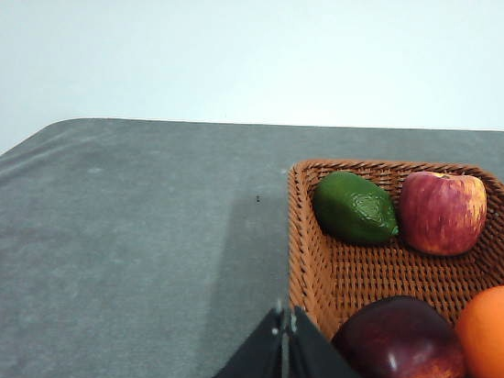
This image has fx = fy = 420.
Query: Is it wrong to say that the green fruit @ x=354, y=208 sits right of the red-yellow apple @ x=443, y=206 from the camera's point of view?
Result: yes
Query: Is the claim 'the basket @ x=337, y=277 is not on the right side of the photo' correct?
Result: no
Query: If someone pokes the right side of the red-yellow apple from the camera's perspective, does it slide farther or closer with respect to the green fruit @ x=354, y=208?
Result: closer
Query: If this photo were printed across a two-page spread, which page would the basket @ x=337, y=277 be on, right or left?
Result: right
